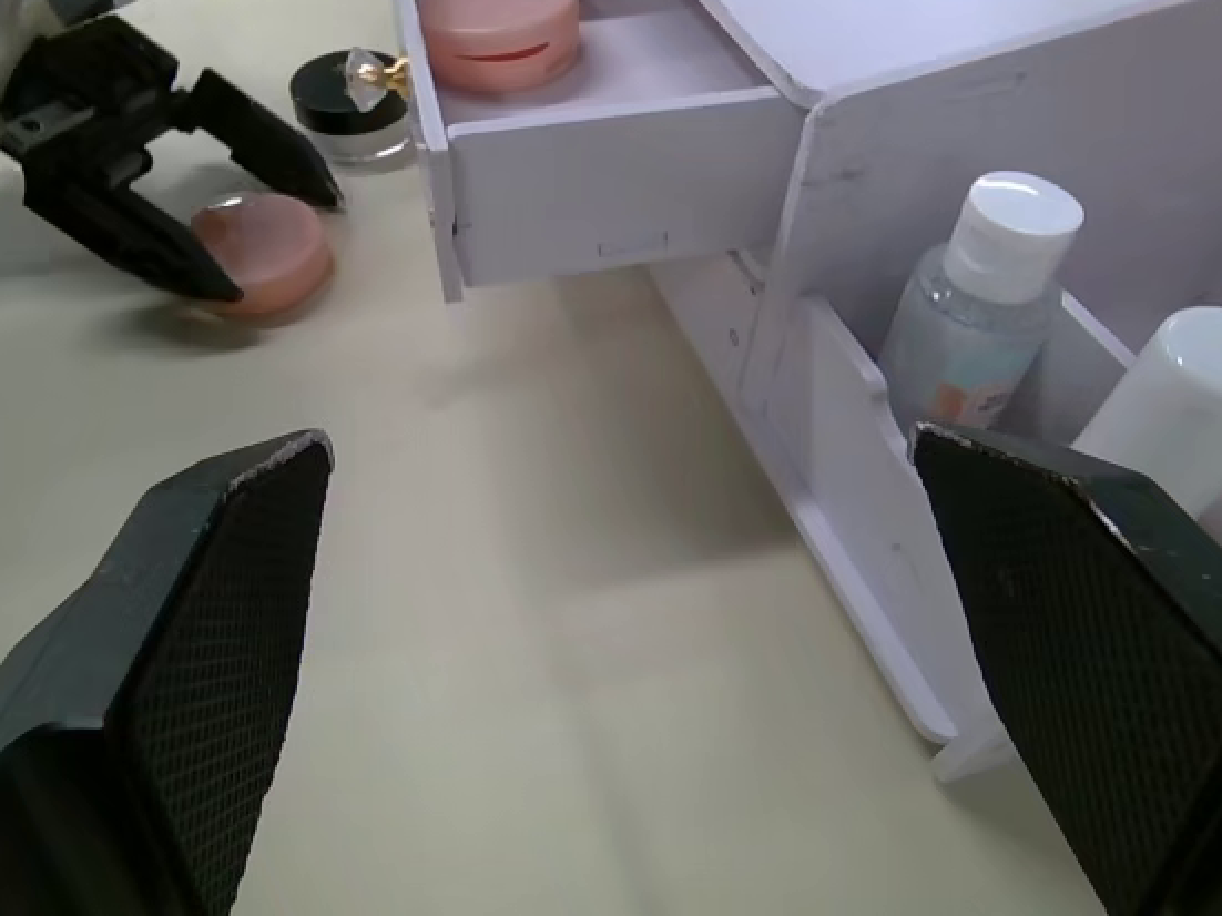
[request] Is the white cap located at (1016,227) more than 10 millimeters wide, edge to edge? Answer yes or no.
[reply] Yes.
